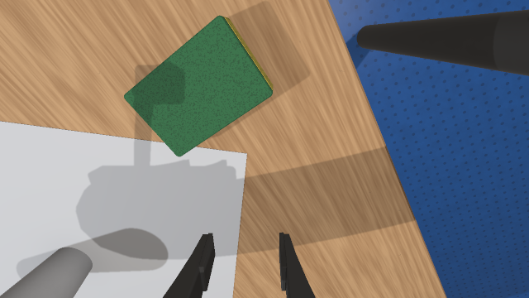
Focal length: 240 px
Cam view up-or-down from the gripper axis for the cup: down
left-right and up-down from the tool axis to the sponge: left: 4.4 centimeters, then up: 5.7 centimeters
gripper line to the surface at [339, 286], vertical (wrist cam): down: 22.3 centimeters
EE vertical move in image to aim at the surface at [409, 288]: down
